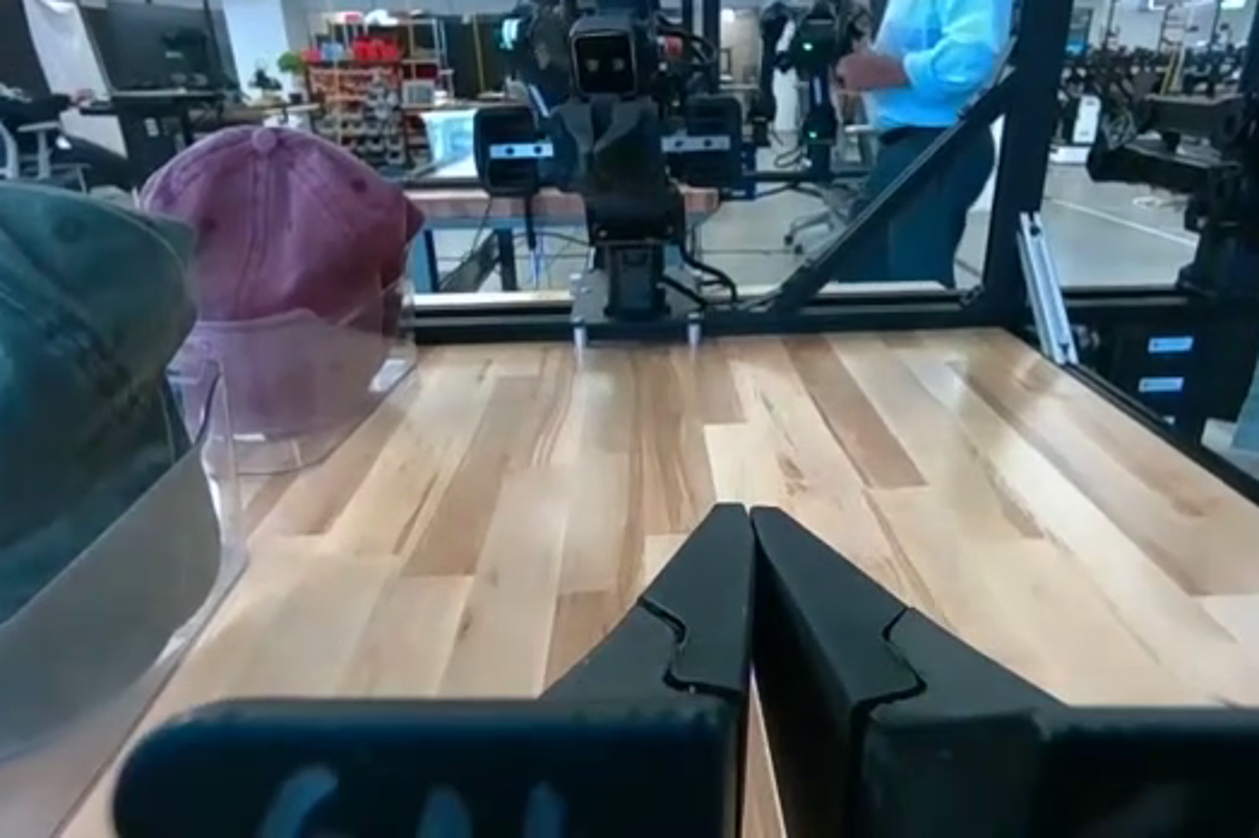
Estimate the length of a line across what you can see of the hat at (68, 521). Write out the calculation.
True size ≈ 20.4 cm
Opposite edges: (68, 193), (68, 716)
Apparent size = 716 − 193 = 523 px
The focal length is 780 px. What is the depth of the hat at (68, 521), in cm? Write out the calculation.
Distance = focal length × true size ÷ apparent size = 780 × 20.4 ÷ 523 = 30.4 cm
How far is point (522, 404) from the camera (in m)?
0.585
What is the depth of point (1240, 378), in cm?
71.7
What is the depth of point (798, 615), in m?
0.078
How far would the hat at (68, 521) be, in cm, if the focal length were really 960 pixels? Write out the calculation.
Distance = focal length × true size ÷ apparent size = 960 × 20.4 ÷ 523 = 37.4 cm
